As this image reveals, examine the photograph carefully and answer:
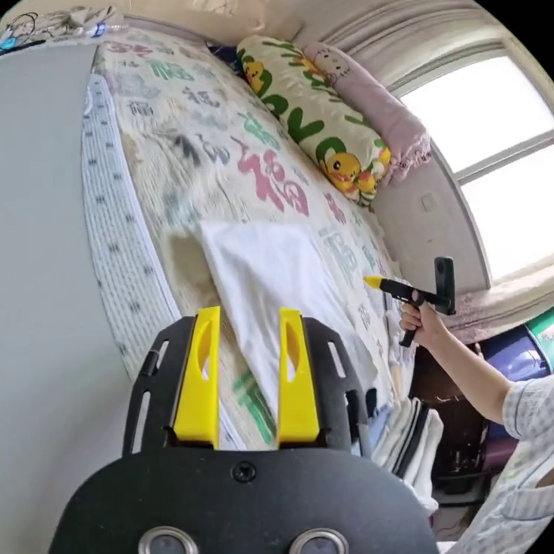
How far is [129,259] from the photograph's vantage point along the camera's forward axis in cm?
24.9

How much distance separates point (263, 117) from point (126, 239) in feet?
3.214

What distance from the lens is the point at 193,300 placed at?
0.301 meters

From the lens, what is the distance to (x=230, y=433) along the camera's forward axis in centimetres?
25.4

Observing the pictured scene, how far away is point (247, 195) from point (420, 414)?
2.523ft

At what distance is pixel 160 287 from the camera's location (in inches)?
10.60

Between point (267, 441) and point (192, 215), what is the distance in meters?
0.422

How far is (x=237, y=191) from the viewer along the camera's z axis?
1.585 ft

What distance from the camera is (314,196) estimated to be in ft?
2.715

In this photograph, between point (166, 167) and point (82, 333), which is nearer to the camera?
point (82, 333)

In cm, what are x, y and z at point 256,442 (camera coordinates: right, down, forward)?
(-2.6, 26.8, 27.8)

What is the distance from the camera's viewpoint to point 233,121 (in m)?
0.643

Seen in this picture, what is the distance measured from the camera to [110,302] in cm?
21.1

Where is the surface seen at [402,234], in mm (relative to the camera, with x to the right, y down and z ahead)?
(1080, -384, 1670)

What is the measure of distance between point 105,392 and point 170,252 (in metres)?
0.218

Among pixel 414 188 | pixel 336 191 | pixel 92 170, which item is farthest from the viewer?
pixel 414 188

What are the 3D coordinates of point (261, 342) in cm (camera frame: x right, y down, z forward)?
(-2.6, 11.6, 36.6)

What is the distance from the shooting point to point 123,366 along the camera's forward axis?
7.62 inches

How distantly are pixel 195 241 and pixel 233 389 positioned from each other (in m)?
0.251

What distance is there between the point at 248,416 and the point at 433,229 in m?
1.940

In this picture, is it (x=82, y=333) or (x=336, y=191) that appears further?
(x=336, y=191)

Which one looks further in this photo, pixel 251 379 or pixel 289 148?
pixel 289 148

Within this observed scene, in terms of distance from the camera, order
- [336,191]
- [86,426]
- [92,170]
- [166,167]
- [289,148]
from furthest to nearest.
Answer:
[336,191], [289,148], [166,167], [92,170], [86,426]
